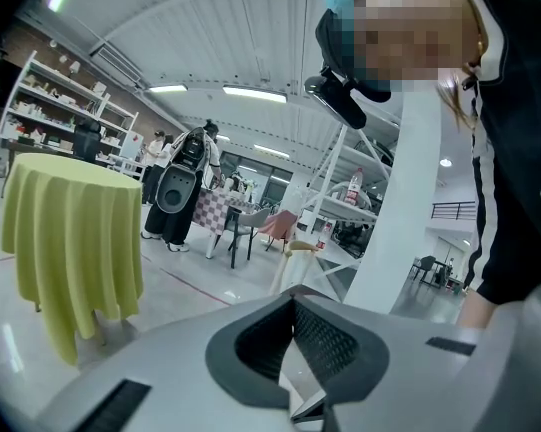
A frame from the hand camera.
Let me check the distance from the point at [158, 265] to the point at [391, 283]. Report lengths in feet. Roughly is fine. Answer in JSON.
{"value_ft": 6}
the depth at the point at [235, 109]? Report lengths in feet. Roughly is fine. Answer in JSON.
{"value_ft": 11}
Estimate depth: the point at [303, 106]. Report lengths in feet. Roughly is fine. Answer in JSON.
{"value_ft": 8}
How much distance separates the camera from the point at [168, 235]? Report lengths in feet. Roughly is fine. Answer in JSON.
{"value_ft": 5}
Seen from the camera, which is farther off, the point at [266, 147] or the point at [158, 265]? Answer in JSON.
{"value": "point at [266, 147]"}
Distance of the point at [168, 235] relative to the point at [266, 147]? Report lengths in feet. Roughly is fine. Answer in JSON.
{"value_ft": 13}
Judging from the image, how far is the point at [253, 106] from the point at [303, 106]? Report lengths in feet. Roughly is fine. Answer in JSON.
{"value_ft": 5}
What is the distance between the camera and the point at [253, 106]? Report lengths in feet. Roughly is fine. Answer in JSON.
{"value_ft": 10}
